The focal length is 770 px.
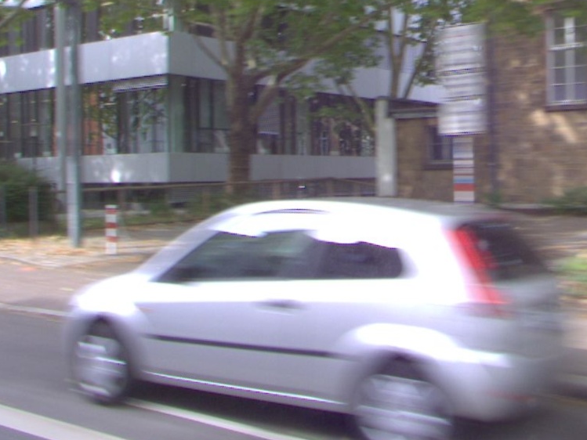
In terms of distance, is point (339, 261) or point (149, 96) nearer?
point (339, 261)

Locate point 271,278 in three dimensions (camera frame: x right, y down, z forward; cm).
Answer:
(-11, 35, 497)

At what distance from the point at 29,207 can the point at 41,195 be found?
15.2 inches

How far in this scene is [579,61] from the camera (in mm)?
23142

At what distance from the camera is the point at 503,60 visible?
2492cm

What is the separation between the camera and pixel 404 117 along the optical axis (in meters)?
27.8

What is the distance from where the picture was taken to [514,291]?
4242 millimetres

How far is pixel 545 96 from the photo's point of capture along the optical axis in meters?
23.9

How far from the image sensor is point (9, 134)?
41.8m

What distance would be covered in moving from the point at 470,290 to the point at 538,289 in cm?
51

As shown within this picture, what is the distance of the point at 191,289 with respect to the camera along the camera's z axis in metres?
5.40

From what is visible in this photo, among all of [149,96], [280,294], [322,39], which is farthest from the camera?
[149,96]

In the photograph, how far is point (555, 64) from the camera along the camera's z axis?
23951mm

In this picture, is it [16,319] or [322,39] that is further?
[322,39]

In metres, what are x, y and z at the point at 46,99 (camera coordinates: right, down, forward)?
(-13.49, -6.64, 47.05)

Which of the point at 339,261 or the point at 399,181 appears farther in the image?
the point at 399,181

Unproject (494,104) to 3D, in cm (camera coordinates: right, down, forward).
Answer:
(672, -373, 2512)

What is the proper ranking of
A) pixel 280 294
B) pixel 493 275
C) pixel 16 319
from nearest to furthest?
pixel 493 275, pixel 280 294, pixel 16 319

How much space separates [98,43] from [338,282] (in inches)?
1316

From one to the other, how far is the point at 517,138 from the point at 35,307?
698 inches

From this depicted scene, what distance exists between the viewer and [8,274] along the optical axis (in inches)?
549

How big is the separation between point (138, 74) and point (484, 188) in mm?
16138

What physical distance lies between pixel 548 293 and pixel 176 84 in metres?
31.1
